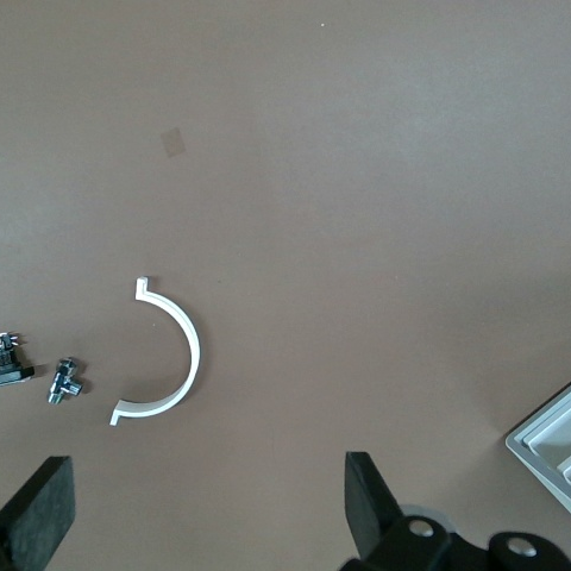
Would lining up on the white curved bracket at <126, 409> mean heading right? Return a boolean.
False

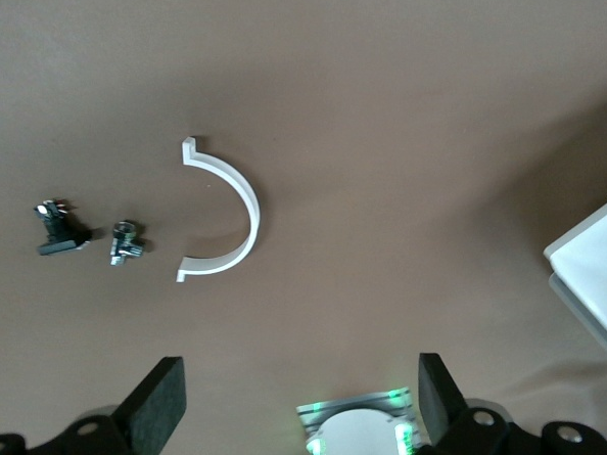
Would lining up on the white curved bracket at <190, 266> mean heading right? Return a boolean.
False

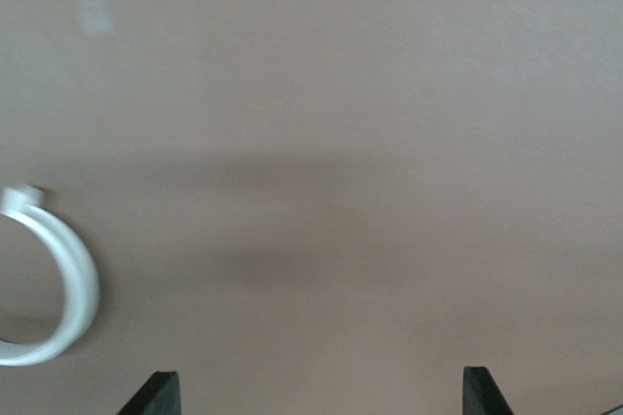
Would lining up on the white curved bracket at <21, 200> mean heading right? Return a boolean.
False

